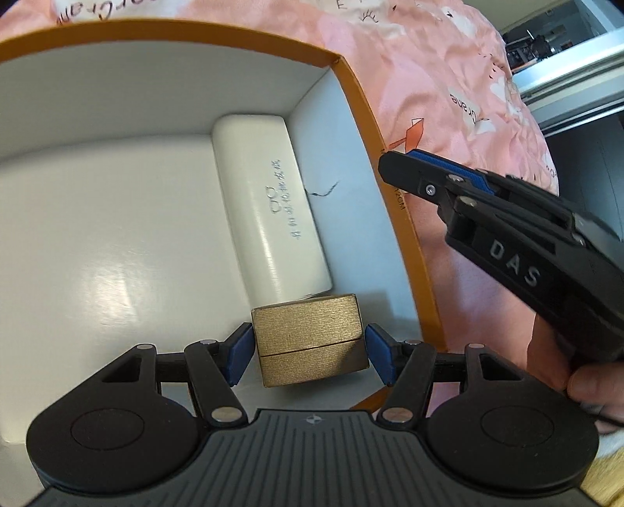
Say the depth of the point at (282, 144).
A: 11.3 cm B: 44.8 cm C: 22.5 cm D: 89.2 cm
C

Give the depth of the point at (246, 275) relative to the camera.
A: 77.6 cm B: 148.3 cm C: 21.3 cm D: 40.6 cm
C

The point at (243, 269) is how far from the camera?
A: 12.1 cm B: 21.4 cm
B

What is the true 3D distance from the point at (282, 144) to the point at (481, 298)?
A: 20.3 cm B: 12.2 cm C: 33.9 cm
A

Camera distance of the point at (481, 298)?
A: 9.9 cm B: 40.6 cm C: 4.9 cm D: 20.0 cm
D

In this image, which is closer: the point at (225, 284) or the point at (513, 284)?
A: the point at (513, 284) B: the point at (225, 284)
A

